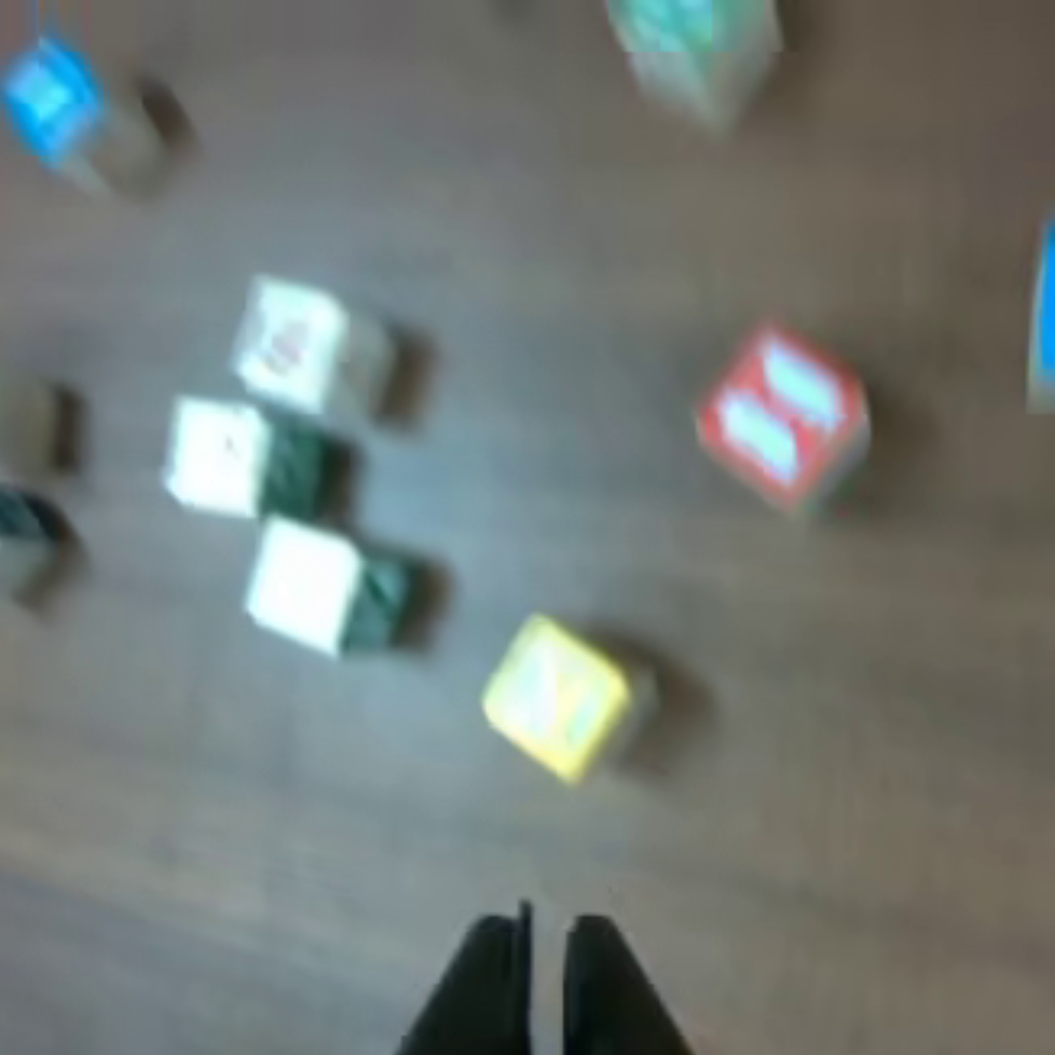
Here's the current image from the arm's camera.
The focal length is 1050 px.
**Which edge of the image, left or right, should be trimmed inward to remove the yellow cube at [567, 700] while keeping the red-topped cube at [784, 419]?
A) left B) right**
A)

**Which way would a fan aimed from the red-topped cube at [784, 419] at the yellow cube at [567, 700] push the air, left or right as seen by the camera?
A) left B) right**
A)

